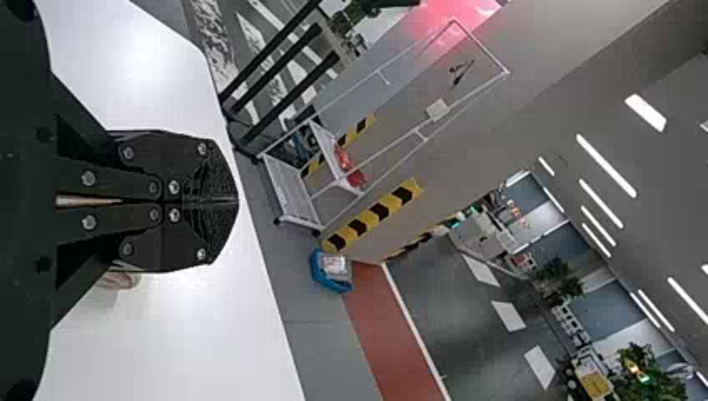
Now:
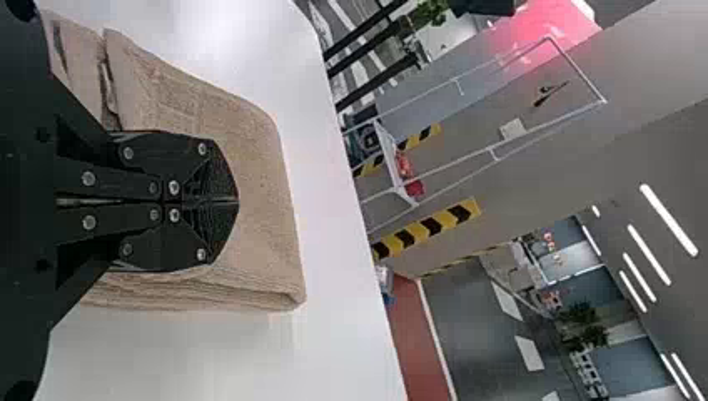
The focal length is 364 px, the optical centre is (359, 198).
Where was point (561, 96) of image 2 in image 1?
[475, 71]
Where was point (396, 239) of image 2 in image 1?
[350, 229]
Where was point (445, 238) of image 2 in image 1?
[393, 220]
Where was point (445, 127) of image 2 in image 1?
[378, 117]
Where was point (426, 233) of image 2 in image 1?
[376, 218]
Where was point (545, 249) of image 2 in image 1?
[512, 215]
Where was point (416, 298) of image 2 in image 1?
[383, 281]
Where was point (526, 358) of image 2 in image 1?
[506, 320]
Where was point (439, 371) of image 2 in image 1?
[415, 345]
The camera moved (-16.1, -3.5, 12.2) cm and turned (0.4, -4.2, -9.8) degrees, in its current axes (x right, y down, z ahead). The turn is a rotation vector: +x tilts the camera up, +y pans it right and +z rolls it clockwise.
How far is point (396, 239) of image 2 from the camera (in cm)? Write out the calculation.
Same point in image 1: (350, 229)
Lens distortion: small
With the camera's turn undone = (350, 229) rotated by (-0.4, 4.2, 9.8) degrees = (371, 232)
Disparity in x = 371 - 396 = -25 px
Pixels from centre = 371 - 359 = 12 px
Depth = (focal length × move right - pixels from centre × move ahead) / disparity = (364 × (-16.1) - 12 × 12.2) / (-25) = (-5860.4 - 146.4) / (-25) = -6006.8 / (-25) = 240.3 cm
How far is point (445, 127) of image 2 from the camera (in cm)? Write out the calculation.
Same point in image 1: (378, 117)
Lens distortion: small
With the camera's turn undone = (378, 117) rotated by (-0.4, 4.2, 9.8) degrees = (418, 126)
Disparity in x = 418 - 445 = -27 px
Pixels from centre = 418 - 359 = 59 px
Depth = (focal length × move right - pixels from centre × move ahead) / disparity = (364 × (-16.1) - 59 × 12.2) / (-27) = (-5860.4 - 719.8) / (-27) = -6580.2 / (-27) = 243.7 cm
